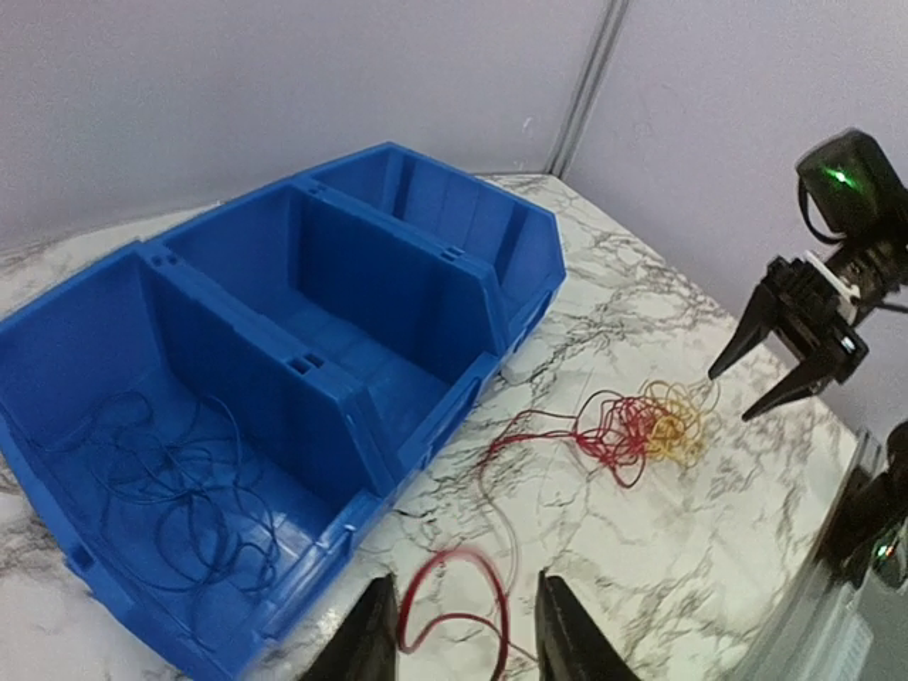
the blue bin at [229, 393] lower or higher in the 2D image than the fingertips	higher
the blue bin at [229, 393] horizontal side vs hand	left
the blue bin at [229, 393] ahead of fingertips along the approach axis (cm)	18.8
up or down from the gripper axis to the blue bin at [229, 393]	down
